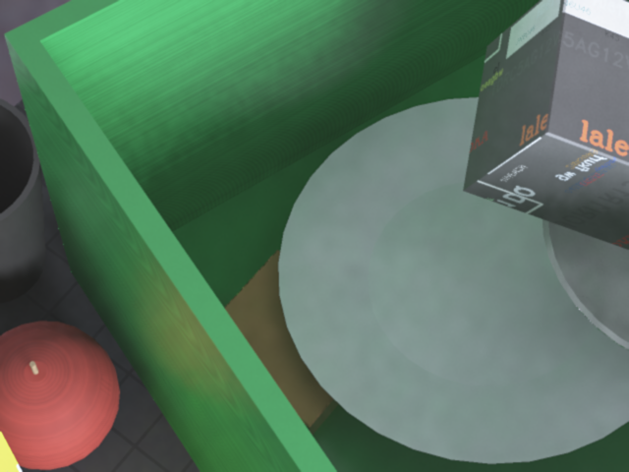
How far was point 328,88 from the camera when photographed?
0.694m

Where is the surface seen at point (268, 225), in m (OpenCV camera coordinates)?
(-0.024, -0.005, 0.726)

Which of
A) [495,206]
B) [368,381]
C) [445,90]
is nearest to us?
[368,381]

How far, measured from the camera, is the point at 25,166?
66.3 cm

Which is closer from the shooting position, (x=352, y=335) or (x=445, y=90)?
(x=352, y=335)

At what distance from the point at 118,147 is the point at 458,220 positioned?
18.9cm

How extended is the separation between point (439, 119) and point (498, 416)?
0.170 m

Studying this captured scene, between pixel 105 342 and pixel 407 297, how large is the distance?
156mm

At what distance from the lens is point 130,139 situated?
61.4cm

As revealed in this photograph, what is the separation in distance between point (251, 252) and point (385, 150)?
8.9cm

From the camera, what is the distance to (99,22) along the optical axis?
1.727 ft

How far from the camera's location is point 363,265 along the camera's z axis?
692mm

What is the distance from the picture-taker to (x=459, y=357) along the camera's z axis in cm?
66.4

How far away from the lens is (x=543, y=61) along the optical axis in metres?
0.537

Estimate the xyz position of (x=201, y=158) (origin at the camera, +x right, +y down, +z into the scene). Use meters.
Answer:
(-0.056, -0.038, 0.673)

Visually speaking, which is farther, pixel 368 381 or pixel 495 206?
pixel 495 206

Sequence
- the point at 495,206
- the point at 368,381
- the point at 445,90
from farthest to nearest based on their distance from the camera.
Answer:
1. the point at 445,90
2. the point at 495,206
3. the point at 368,381

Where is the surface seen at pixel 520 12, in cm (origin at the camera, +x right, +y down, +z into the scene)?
(11.5, -12.5, 76.1)

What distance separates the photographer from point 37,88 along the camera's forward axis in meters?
0.511

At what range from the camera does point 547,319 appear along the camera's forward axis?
0.672 metres

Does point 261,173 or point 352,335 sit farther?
point 261,173

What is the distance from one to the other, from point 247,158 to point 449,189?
107 mm

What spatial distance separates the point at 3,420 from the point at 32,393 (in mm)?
18
